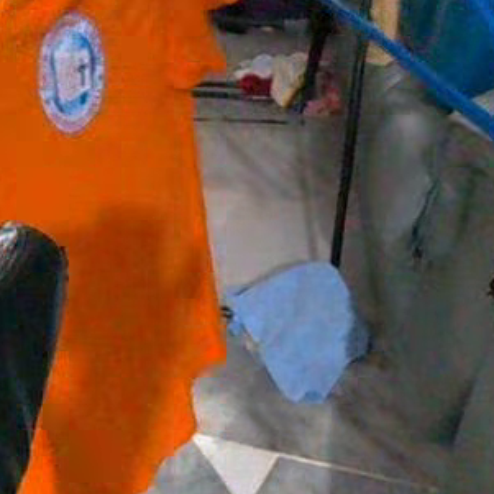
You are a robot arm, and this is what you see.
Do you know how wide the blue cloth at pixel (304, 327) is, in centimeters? 17.5 centimeters
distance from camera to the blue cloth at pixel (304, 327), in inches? 43.2 inches
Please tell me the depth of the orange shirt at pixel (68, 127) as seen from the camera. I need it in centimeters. 45.8 centimeters
